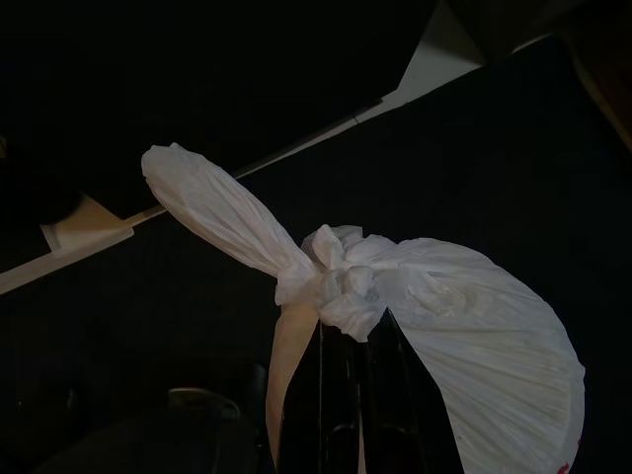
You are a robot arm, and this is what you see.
the white bag at <465, 325> depth estimate: 130 mm
closest to lens, point <52, 32> or point <197, 203>: Point <197, 203>
point <47, 45> z distance from camera: 269 mm
d_depth(point <392, 196>, point <250, 206>): 545 mm
point <26, 39> depth: 258 mm
point <394, 213> observed depth: 648 mm
estimated 3D distance, point <26, 39> to point <394, 213>: 511 mm
